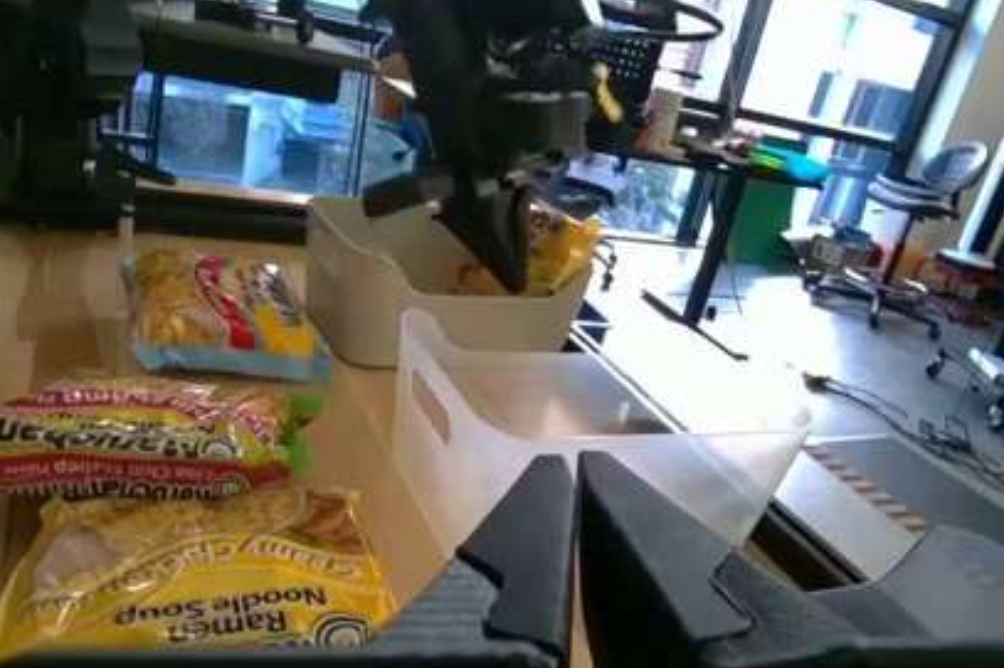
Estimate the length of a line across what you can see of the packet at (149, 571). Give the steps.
Actual size ≈ 12.6 cm
Opposite edges: (12, 577), (375, 562)
Apparent size = sqrt((375 - 12)^2 + (577 - 562)^2) = 363 px
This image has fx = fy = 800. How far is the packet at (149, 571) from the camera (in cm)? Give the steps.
Depth = focal length * actual size / apparent size = 800 * 12.6 / 363 = 27.8 cm
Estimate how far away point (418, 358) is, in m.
0.387
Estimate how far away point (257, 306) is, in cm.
50.9
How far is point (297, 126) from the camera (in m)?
3.352
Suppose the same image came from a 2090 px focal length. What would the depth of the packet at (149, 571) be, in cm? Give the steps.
Depth = focal length * actual size / apparent size = 2090 * 12.6 / 363 = 72.5 cm
